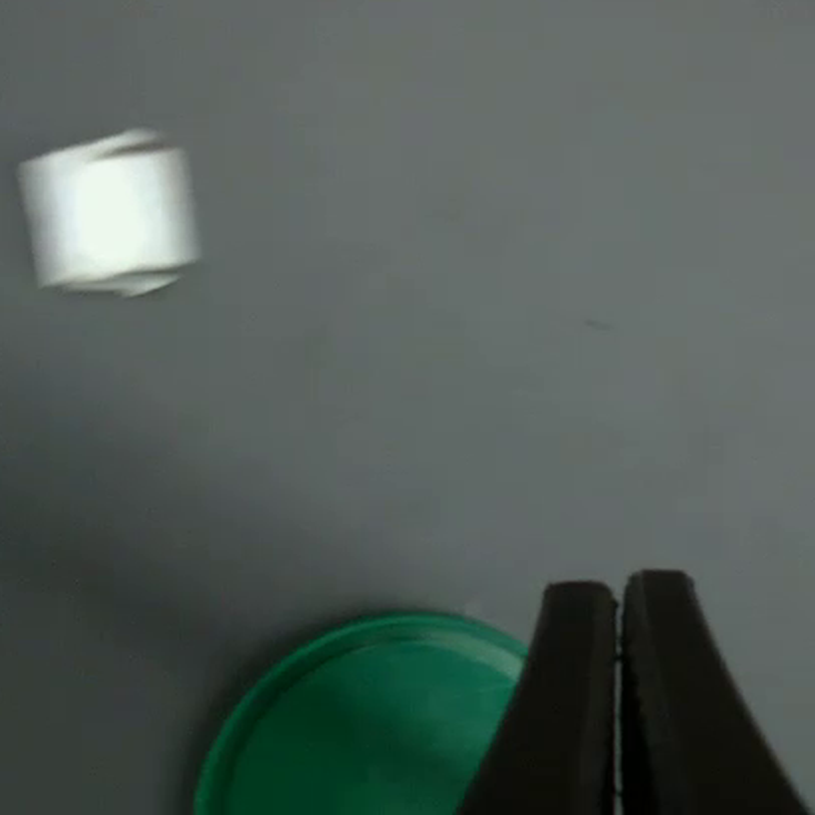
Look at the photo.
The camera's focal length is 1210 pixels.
Prompt: The white terminal at pixel (110, 214): how wide?
Response: Looks like 3.2 cm.

Prompt: How far into the scene is the white terminal at pixel (110, 214), counting from the camera?
Response: It's 23.7 cm away.

